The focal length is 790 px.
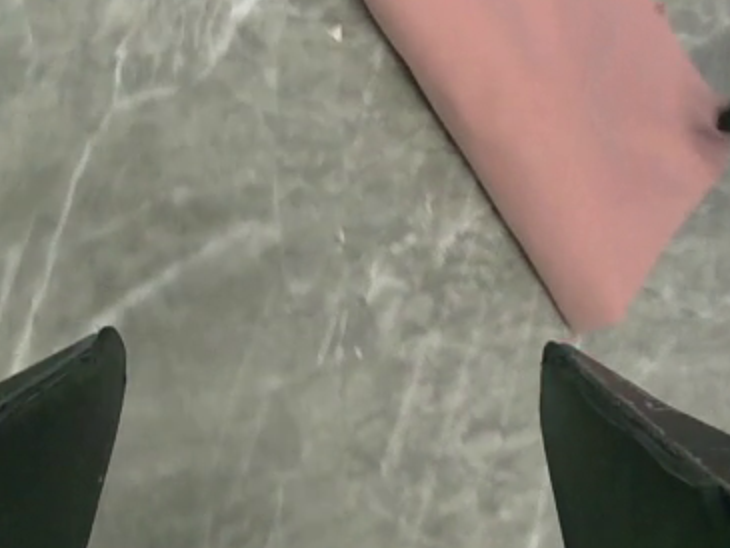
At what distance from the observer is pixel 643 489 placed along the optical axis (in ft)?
0.313

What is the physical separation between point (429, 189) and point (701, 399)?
253 millimetres

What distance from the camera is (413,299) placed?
397 mm

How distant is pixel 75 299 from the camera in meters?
0.306

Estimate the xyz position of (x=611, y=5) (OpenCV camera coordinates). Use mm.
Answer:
(150, -164, 474)

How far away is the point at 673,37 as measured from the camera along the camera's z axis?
0.504m

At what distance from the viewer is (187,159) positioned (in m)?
0.338

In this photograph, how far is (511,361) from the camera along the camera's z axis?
0.429m

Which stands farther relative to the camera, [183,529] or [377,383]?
[377,383]

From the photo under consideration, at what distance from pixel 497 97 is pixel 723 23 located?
0.304m

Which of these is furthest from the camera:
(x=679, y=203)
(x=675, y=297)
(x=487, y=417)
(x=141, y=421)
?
(x=675, y=297)

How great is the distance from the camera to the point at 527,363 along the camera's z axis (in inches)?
17.14

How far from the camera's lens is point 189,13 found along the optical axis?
13.63 inches

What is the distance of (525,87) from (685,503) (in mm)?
342

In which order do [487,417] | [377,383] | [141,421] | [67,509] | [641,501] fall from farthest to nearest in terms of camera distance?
[487,417], [377,383], [141,421], [67,509], [641,501]

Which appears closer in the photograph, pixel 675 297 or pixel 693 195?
pixel 693 195

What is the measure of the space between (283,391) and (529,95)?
194mm

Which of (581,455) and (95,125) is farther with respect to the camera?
(95,125)

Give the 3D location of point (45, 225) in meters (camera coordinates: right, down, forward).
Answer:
(-0.124, -0.019, 0.303)

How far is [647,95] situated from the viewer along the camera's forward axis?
475mm

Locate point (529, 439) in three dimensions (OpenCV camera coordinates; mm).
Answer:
(90, 90, 430)

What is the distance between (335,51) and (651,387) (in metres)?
0.286

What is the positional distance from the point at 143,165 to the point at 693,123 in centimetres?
34.7
